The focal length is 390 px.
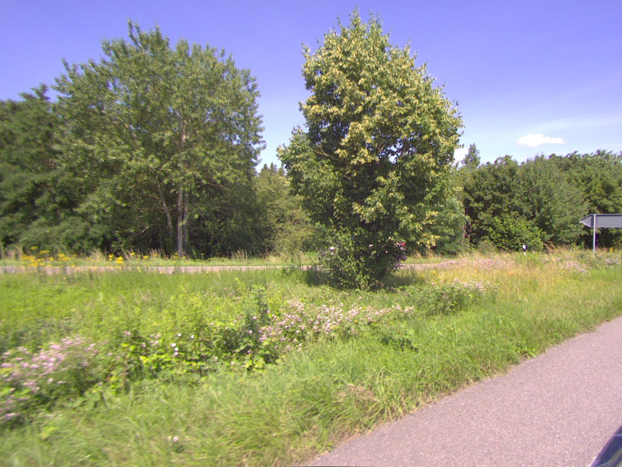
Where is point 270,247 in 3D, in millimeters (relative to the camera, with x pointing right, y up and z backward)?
(-4075, -1354, -39503)

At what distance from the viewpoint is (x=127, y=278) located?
447 inches

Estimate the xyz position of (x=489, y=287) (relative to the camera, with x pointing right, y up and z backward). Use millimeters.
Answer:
(3904, -1122, -8275)

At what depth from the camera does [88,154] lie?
2418 centimetres

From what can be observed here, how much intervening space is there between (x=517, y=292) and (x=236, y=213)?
27533 mm

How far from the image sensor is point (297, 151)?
377 inches

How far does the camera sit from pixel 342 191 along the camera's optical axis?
9788 mm

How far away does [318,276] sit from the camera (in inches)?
447

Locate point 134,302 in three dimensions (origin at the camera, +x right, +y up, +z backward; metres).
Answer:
(-4.26, -1.61, -9.60)

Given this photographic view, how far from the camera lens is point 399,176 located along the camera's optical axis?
8.13m

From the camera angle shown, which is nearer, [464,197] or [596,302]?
[596,302]

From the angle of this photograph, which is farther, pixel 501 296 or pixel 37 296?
pixel 37 296

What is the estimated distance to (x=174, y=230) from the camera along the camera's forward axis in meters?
28.6

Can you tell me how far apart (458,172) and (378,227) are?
118 ft

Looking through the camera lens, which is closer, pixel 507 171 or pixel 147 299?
pixel 147 299

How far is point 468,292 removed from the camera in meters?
7.37

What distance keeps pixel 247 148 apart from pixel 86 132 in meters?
10.1

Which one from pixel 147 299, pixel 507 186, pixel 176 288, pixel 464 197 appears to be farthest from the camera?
pixel 464 197

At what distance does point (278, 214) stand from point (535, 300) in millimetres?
31119

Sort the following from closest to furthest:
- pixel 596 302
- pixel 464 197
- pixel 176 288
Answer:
pixel 596 302, pixel 176 288, pixel 464 197

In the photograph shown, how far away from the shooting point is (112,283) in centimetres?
1122

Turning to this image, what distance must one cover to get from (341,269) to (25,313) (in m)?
7.69

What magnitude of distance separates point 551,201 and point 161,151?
31.6 meters
